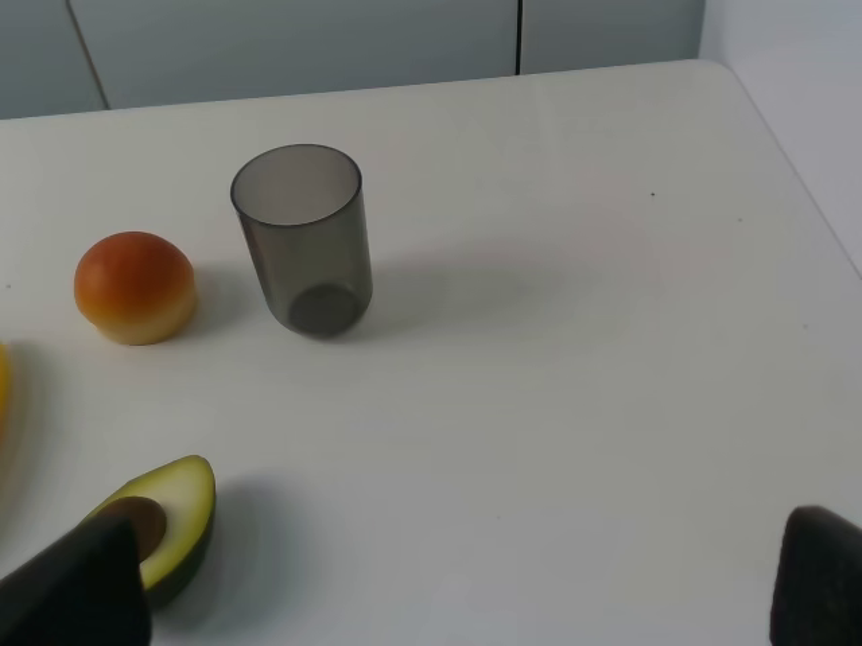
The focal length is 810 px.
* **the fruit grip opening (centimetres):** 6.7
* **est. length of the cup (centimetres):** 11.0
* **the cup width (centimetres):** 6.4
* **closer to camera (the avocado vs the fruit):** avocado
